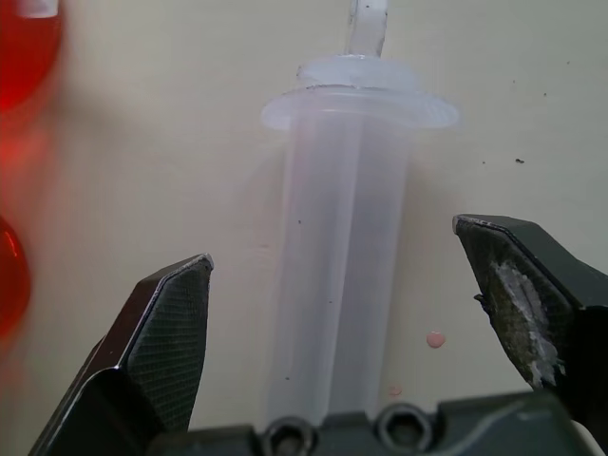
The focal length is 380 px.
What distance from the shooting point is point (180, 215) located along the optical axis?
0.139 metres

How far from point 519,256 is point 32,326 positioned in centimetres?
17.6

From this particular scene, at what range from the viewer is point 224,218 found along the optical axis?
0.445ft

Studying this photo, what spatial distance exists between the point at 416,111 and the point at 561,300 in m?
0.067

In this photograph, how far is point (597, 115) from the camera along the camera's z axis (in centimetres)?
11.9

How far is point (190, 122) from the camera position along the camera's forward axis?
0.453 ft

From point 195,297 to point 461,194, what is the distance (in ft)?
0.285

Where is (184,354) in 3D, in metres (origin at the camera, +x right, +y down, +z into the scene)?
(-0.024, 0.026, 0.078)

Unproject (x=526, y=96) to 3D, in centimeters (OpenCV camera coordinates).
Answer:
(7.4, -4.4, 12.1)

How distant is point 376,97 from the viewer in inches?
3.91

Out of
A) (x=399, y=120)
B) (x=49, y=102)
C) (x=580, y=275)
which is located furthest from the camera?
(x=49, y=102)

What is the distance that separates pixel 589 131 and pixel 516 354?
87mm

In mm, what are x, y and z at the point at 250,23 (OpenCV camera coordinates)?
(-18, -75, 134)

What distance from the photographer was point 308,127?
10.2cm

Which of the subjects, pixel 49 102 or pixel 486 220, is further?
pixel 49 102

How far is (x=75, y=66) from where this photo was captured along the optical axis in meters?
0.146

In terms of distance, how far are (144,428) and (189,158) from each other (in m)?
0.097

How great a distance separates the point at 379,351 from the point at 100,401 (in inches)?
2.95

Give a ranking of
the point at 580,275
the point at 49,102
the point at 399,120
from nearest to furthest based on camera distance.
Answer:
the point at 580,275, the point at 399,120, the point at 49,102

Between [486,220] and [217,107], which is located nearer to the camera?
[486,220]

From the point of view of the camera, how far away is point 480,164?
0.395 ft

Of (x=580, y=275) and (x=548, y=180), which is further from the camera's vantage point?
(x=548, y=180)

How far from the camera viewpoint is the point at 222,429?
0.054 meters
